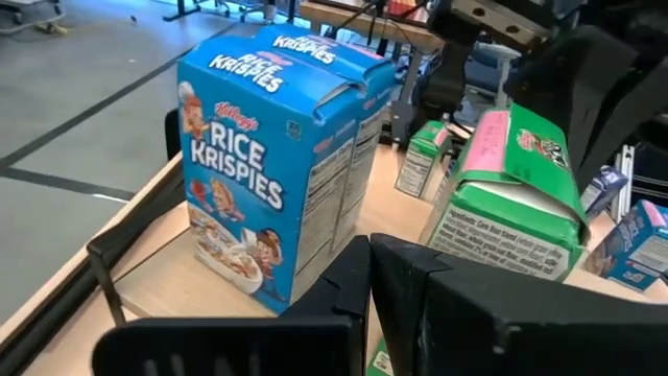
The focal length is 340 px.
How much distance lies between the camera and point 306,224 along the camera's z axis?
145mm

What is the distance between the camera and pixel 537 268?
9.8cm

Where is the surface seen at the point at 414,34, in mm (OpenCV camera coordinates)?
(376, -757, 1625)

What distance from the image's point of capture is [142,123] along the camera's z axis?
209.4 centimetres

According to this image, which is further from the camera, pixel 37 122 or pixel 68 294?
pixel 37 122

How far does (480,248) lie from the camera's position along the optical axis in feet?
0.335

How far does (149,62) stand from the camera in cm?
284.4

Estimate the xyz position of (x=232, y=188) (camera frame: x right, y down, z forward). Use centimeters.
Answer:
(-4.7, -0.1, 15.3)

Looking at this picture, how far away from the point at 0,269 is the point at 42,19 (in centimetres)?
254.6

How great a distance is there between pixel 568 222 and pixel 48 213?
1.877 metres

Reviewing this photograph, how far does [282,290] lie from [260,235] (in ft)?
0.109

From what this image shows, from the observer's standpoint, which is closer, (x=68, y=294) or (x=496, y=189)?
(x=496, y=189)

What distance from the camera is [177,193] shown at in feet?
1.487

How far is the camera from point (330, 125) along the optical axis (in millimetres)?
121

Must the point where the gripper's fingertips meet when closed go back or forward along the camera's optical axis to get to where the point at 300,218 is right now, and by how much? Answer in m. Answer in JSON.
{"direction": "forward", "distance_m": 0.029}

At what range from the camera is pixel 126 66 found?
271.2 cm

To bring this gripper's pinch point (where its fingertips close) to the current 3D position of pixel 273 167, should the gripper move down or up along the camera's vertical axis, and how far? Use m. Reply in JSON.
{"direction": "up", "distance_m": 0.028}

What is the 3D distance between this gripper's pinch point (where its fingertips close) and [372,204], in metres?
0.425

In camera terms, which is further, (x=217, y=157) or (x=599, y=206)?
(x=599, y=206)

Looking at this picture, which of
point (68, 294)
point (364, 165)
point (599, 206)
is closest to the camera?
point (364, 165)

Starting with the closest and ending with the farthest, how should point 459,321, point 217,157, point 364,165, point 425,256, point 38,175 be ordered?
point 459,321 < point 425,256 < point 217,157 < point 364,165 < point 38,175

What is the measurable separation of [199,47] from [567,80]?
18.5 cm

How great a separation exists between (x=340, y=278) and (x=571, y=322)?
0.043 metres

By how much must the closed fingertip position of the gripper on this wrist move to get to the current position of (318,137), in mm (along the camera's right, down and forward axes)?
(-16, -38, 7)

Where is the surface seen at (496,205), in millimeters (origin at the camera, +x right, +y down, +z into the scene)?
(44, 4, 94)

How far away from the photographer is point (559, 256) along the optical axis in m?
0.092

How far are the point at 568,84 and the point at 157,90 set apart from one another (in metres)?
2.841
